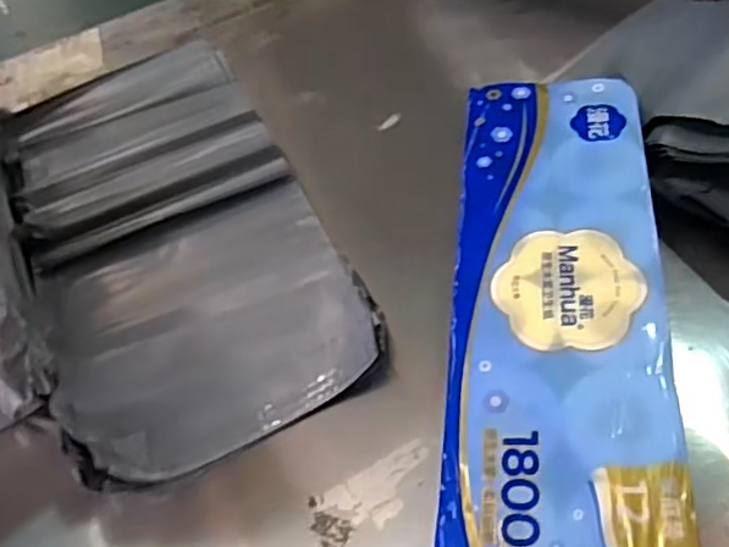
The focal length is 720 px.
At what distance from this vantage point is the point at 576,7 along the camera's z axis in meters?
1.31

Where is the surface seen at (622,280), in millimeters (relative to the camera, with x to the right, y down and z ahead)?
(256, 7, 686)

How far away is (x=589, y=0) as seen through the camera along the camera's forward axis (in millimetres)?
1287

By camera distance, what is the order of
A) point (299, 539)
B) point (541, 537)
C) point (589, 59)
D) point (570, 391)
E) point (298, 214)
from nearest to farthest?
point (541, 537), point (570, 391), point (299, 539), point (298, 214), point (589, 59)

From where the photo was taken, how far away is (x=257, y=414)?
79.5 centimetres

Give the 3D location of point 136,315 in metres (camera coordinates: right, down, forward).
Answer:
(-0.271, 0.050, 0.907)

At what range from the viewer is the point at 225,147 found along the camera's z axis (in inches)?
41.22

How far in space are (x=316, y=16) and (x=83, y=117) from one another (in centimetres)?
42.6

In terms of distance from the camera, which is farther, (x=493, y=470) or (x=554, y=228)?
(x=554, y=228)

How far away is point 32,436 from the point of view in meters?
0.88

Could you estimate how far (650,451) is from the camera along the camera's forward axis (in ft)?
1.91

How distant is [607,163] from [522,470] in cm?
36.7

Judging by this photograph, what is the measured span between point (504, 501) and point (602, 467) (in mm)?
87

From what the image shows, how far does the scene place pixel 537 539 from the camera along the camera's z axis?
22.50 inches

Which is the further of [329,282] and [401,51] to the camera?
[401,51]

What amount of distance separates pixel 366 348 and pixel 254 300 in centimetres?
16.2

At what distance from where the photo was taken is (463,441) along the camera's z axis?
0.63m

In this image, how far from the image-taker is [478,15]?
1436 mm

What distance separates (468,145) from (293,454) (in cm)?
40.2

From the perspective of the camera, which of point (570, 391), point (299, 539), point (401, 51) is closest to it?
point (570, 391)

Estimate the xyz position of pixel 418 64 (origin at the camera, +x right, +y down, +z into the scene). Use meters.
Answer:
(0.111, -0.424, 1.438)

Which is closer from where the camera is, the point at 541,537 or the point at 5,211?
the point at 541,537

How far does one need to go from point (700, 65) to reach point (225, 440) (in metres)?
0.79
